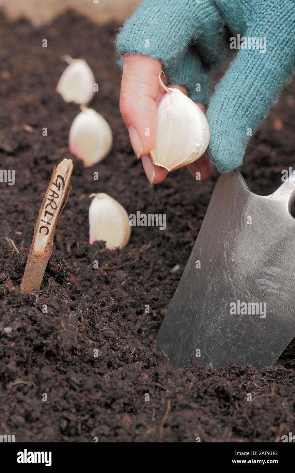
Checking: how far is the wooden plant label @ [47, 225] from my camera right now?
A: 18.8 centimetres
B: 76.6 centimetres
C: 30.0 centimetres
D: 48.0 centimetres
C

